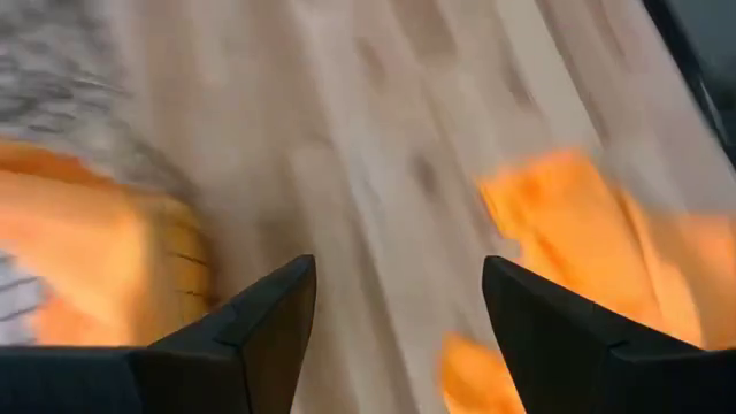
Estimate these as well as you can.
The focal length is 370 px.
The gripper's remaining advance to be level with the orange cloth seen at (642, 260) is 14.2 centimeters.
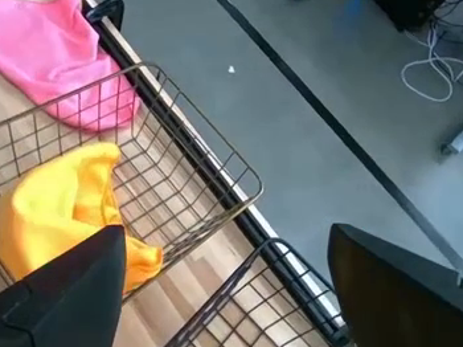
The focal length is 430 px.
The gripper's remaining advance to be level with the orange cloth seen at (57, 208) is 29.5 centimeters.
